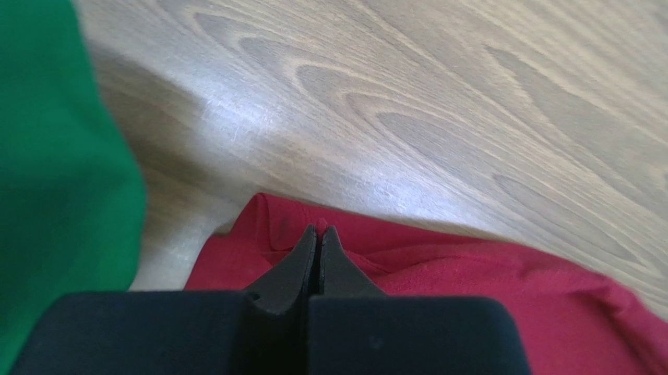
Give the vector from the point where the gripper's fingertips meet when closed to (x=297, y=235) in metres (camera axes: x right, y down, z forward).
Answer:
(-0.018, 0.008, 0.059)

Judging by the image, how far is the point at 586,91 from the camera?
24.7 cm

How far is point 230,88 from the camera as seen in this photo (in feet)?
0.647

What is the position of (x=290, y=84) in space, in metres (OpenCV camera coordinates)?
(-0.027, -0.065, 0.204)

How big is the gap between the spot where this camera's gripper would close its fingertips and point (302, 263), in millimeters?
50

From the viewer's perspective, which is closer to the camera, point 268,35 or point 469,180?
point 268,35

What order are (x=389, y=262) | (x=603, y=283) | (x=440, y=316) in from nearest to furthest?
(x=440, y=316)
(x=389, y=262)
(x=603, y=283)

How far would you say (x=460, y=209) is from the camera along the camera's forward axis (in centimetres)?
23.6

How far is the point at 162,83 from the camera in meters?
0.189

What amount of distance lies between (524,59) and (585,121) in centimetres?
6.9

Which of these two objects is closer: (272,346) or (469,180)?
(272,346)

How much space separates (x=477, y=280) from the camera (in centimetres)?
24.0

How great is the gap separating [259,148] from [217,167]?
2.7cm

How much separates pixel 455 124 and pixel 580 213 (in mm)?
127

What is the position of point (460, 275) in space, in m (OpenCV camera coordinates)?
(0.087, 0.058, 0.235)

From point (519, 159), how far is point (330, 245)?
0.616 feet

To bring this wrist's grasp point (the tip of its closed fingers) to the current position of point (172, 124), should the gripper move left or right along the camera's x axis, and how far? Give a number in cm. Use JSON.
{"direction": "left", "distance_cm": 8.8}

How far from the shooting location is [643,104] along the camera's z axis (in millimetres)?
258

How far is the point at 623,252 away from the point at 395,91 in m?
0.231

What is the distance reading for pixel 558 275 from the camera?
252 millimetres

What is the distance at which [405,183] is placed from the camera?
226mm

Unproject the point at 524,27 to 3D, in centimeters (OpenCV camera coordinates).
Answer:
(12.9, -11.3, 23.1)

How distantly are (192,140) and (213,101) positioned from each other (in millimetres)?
26

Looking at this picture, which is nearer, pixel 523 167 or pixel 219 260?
pixel 219 260

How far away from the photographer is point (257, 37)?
197 mm

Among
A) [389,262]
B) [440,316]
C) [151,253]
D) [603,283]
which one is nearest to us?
[440,316]

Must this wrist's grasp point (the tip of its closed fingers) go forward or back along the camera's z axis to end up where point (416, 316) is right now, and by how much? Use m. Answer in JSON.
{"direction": "back", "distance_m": 0.117}
